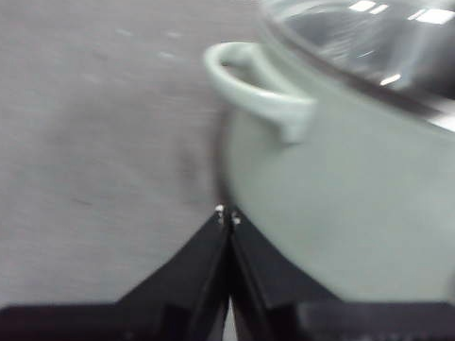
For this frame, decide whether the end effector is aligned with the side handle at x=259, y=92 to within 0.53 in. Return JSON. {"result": false}
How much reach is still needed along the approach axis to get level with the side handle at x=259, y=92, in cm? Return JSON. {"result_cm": 8.4}
